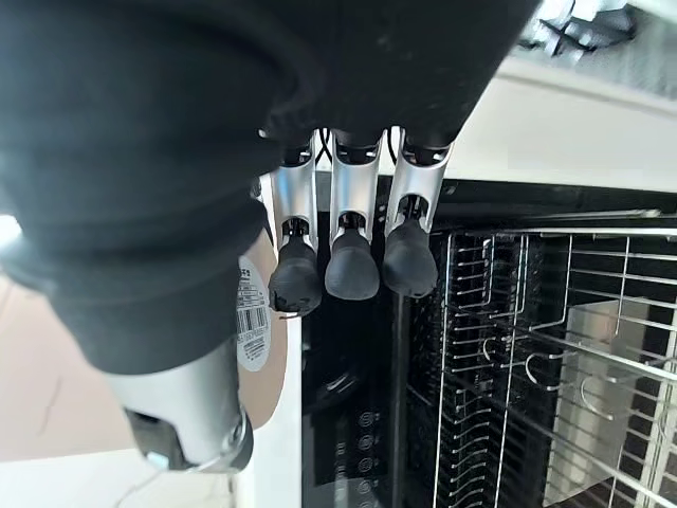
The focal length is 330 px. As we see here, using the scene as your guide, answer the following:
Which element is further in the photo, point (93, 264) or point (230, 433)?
point (230, 433)

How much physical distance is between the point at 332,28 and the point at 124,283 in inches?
1.92

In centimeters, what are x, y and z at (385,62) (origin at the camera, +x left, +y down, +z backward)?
(-1.1, -3.6, -5.8)

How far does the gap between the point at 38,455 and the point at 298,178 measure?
0.120 metres

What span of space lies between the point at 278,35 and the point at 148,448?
0.081m

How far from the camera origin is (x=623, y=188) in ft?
1.166

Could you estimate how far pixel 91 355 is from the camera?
0.058 metres

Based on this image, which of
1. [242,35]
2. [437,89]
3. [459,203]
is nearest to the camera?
[242,35]

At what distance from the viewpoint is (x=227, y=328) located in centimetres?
6.6

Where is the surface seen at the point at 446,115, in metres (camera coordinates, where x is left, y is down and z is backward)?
(-0.029, -0.036, -0.077)

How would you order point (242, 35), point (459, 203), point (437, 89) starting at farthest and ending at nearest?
point (459, 203) > point (437, 89) > point (242, 35)

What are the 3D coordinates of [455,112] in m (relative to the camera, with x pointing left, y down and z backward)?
(-0.030, -0.036, -0.076)

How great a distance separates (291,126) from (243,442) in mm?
81

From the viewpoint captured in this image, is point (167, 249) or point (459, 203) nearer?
point (167, 249)

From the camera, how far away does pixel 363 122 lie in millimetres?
76

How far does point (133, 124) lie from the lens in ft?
0.133

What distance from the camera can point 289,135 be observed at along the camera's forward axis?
0.092 m

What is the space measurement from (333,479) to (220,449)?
13.12 inches

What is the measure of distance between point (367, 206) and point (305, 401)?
25.4 cm

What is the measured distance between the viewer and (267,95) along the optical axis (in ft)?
0.176

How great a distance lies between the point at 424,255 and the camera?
4.44 inches

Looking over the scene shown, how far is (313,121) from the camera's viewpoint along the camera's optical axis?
0.249 ft

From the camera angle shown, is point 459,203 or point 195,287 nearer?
point 195,287
